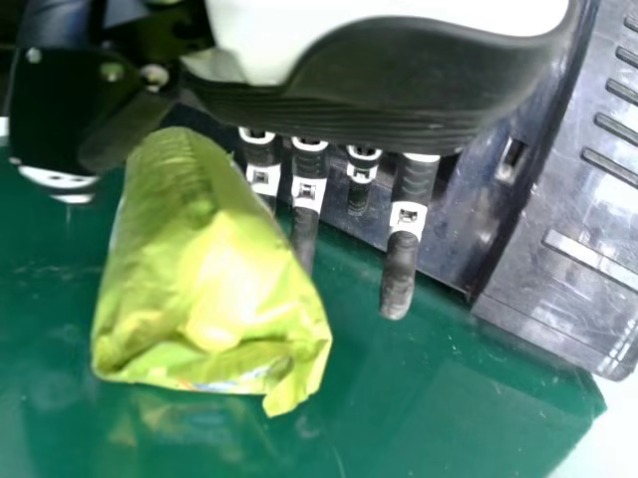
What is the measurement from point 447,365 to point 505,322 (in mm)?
47

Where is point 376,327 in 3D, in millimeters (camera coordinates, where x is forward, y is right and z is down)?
(155, 19, 49)

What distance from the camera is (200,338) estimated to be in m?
0.07

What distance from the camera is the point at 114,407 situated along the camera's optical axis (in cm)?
7.0

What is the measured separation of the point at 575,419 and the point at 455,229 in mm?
123

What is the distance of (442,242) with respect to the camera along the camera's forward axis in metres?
0.21

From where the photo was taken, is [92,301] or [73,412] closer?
[73,412]

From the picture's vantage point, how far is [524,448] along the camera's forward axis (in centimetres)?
10.5

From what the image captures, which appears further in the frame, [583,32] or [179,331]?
[583,32]

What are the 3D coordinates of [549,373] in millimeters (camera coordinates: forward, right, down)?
(164, 117, 86)

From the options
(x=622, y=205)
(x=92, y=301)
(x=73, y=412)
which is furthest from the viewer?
(x=622, y=205)

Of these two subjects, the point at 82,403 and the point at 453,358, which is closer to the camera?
the point at 82,403

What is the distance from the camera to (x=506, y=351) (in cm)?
17.3

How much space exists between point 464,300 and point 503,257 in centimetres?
5.5

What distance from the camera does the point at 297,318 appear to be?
0.08 m

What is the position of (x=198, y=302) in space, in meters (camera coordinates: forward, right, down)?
(0.068, -0.026, 0.017)

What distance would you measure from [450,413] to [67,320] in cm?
13.0

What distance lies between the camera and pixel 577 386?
0.517 feet

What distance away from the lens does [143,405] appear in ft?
0.25

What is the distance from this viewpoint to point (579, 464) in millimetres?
100

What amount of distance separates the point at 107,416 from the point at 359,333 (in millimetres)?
102

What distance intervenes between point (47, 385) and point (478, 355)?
172 mm

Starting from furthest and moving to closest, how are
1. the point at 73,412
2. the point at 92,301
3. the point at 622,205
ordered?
the point at 622,205, the point at 92,301, the point at 73,412
